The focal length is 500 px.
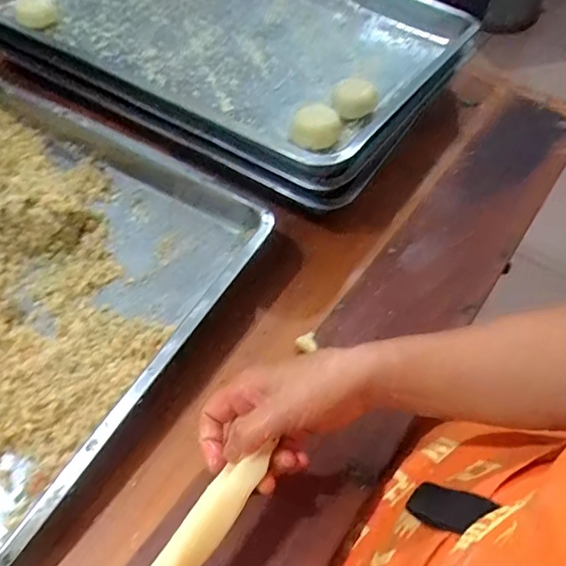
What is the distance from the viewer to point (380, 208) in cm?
64.9

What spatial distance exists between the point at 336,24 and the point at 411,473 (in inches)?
24.40

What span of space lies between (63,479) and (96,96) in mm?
458

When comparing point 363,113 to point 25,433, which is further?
point 363,113

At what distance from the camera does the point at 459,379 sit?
13.98 inches

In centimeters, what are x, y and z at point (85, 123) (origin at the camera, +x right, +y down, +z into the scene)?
(-22.5, -18.2, 57.2)

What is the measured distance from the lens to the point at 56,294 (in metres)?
0.497

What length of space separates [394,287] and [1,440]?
0.389 m

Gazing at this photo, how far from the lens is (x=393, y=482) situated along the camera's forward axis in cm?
43.7

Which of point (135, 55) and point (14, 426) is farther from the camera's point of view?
point (135, 55)

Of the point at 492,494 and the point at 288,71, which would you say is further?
the point at 288,71

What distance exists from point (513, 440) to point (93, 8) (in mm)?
760

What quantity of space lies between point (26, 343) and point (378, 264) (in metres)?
0.349

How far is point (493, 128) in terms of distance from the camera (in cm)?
76.0

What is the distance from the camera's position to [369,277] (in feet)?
1.693

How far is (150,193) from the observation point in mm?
567

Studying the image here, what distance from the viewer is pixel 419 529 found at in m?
0.360

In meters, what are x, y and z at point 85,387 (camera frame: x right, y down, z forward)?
(-0.169, 0.090, 0.429)

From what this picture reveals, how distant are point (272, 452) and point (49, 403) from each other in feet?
0.683

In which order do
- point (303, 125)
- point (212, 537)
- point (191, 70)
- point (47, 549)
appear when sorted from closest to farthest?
point (212, 537), point (47, 549), point (303, 125), point (191, 70)

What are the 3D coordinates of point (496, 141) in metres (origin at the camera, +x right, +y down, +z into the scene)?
(0.339, -0.225, 0.796)

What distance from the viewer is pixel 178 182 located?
547 mm

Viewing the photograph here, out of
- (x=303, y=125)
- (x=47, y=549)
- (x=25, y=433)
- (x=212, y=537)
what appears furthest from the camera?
(x=303, y=125)
